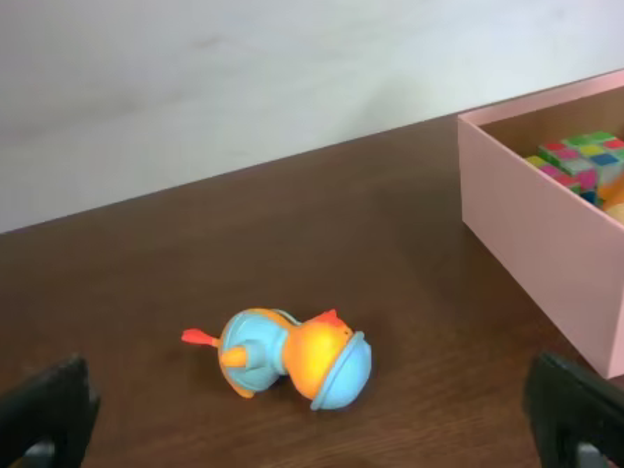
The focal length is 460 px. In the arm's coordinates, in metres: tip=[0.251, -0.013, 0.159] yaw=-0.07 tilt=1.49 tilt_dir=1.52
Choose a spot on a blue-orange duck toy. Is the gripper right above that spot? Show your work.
Blue-orange duck toy: pixel (271, 347)
Spot straight below the gripper: below the image
Gap right in the image ≈ -0.053 m
Gap up in the image ≈ 0.134 m
Image right, in the arm's axes = (cos(yaw), sin(yaw)) = (cos(-0.07), sin(-0.07)) = (0.998, -0.070)
Image up, in the arm's axes = (-sin(yaw), cos(yaw)) = (0.070, 0.998)
Move = gap right × image right + gap up × image up = -0.053 × (0.998, -0.070) + 0.134 × (0.070, 0.998) = (-0.044, 0.137) m
New position = tip + move = (0.251, -0.013) + (-0.044, 0.137) = (0.207, 0.124) m
Length of the move = √((-0.044)² + 0.137²) = 0.144 m
Lined up (within 0.02 m)? 0.144 ≥ 0.02, so no
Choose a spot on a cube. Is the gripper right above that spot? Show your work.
Cube: pixel (578, 168)
Spot straight below the gripper: below the image
Gap right in the image ≈ 0.182 m
Gap up in the image ≈ 0.247 m
Image right, in the arm's axes = (cos(yaw), sin(yaw)) = (cos(-0.07), sin(-0.07)) = (0.998, -0.070)
Image up, in the arm's axes = (-sin(yaw), cos(yaw)) = (0.070, 0.998)
Move = gap right × image right + gap up × image up = 0.182 × (0.998, -0.070) + 0.247 × (0.070, 0.998) = (0.199, 0.234) m
New position = tip + move = (0.251, -0.013) + (0.199, 0.234) = (0.450, 0.221) m
Length of the move = √(0.199² + 0.234²) = 0.307 m
Lined up (within 0.02 m)? 0.307 ≥ 0.02, so no
